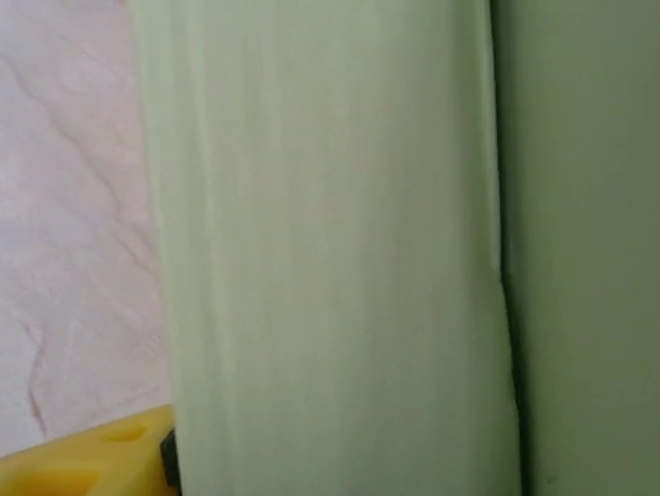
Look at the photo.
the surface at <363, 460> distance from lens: 0.063 m
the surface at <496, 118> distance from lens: 0.059 m
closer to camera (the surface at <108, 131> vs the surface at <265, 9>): The surface at <265, 9>
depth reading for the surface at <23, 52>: 0.146 m
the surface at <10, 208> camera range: 0.151 m
